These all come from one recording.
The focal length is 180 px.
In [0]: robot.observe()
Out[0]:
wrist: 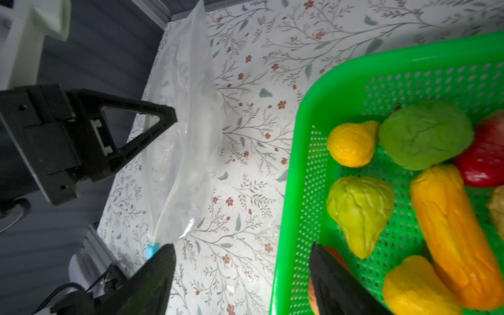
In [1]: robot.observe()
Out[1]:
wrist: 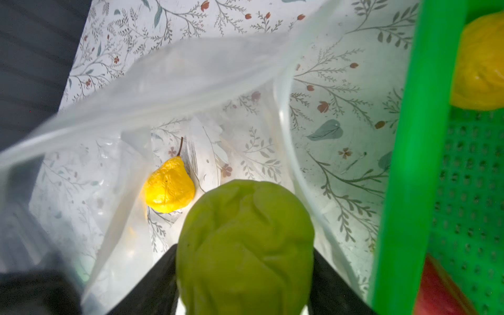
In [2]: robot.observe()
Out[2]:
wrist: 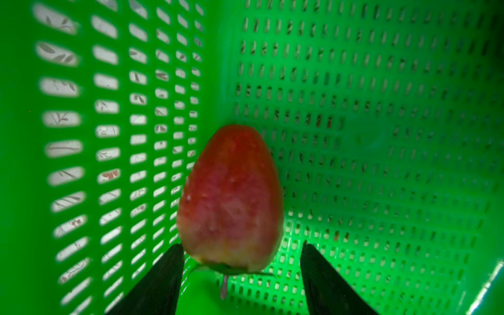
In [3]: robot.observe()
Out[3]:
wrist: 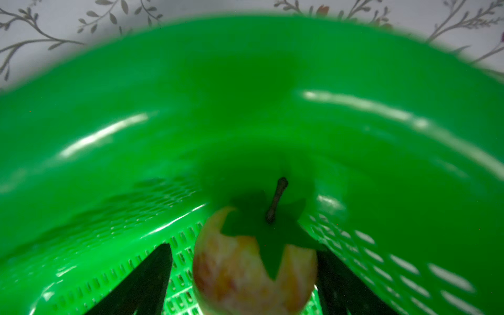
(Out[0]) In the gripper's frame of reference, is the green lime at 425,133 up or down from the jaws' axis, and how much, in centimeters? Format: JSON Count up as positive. {"up_cm": 2.7}
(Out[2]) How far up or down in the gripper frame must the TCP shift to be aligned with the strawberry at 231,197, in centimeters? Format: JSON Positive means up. {"up_cm": 2.8}
